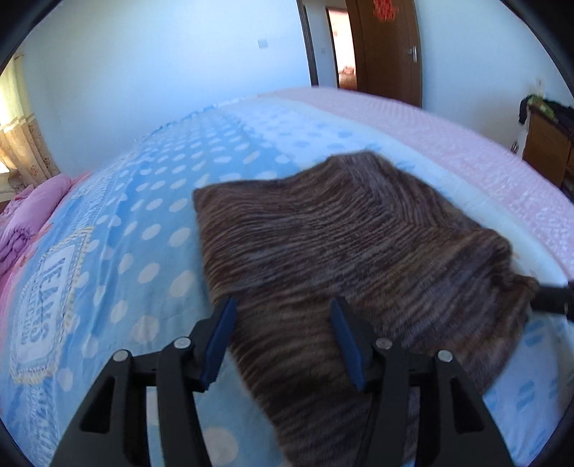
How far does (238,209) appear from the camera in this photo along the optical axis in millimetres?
192

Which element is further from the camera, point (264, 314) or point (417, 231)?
point (417, 231)

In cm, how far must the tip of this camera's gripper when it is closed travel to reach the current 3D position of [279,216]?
7.8

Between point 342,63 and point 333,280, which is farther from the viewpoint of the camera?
point 342,63

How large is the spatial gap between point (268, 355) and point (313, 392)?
3.1 centimetres

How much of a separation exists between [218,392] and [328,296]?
3.86 inches

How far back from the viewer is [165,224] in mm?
266

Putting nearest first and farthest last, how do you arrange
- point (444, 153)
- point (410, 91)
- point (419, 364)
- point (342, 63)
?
point (419, 364) < point (444, 153) < point (410, 91) < point (342, 63)

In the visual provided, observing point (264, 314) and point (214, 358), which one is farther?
point (264, 314)

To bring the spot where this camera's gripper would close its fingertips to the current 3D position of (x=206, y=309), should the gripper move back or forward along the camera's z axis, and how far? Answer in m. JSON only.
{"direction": "forward", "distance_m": 0.037}

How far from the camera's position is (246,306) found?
12.7 centimetres

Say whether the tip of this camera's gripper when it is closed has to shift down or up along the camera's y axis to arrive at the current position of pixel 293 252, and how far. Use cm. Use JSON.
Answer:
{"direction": "up", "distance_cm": 3.0}

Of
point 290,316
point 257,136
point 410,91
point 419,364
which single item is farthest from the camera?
point 410,91

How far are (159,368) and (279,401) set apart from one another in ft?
0.21

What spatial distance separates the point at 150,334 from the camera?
6.12 inches

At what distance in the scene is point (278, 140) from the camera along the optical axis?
38.3cm

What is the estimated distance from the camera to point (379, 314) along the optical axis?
114 millimetres

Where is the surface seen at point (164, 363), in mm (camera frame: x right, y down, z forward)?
(-41, 42, 62)

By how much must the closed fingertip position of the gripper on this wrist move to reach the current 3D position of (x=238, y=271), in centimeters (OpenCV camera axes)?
(-2.8, -1.7, 1.4)

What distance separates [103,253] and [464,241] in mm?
423

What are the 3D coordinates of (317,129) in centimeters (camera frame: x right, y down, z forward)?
(7.6, -23.5, 40.3)

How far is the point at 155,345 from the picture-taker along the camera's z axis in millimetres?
148

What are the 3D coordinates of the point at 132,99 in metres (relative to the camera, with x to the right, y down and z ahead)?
(-1.297, -1.270, 1.283)

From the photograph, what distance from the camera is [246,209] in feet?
0.62

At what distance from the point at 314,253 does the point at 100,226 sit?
1.277 feet

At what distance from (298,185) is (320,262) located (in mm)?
105

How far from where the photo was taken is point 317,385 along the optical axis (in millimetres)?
92
